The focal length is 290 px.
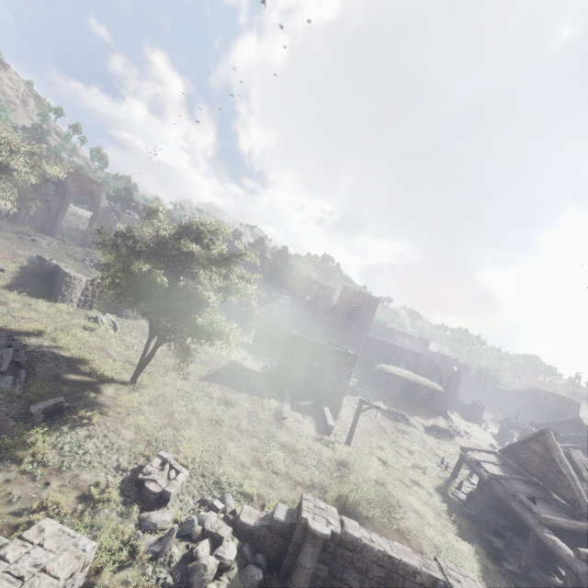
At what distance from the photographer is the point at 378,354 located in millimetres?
45188

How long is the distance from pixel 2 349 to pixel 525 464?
29962 mm

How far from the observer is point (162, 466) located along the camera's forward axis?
10.6 meters

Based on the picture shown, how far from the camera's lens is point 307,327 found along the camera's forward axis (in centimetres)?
4556

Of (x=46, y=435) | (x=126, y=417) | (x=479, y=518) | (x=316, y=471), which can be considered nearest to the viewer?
(x=46, y=435)

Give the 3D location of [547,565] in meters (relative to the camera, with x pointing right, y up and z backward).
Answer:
(12.91, -13.84, -14.99)

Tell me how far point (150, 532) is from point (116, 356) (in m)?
12.4

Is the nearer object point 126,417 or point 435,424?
point 126,417

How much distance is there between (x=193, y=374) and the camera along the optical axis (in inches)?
774

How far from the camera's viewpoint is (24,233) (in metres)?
32.0

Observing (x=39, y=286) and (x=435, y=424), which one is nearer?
(x=39, y=286)

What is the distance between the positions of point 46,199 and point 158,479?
144 ft

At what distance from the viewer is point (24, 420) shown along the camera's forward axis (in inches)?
406

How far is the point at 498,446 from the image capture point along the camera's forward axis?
34.8 metres

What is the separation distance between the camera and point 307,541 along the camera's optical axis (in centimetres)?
890

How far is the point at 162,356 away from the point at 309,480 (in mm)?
13328

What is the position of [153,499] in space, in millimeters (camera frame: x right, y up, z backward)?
(-4486, -6575, -9414)

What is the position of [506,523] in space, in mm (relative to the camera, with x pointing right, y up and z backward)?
(12943, -13949, -17891)

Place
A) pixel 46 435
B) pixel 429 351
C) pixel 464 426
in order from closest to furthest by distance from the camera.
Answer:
pixel 46 435 → pixel 464 426 → pixel 429 351

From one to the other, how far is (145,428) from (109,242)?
8458 millimetres

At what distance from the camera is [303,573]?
28.6 feet

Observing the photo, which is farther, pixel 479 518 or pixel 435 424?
pixel 435 424

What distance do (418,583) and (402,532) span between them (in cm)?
470
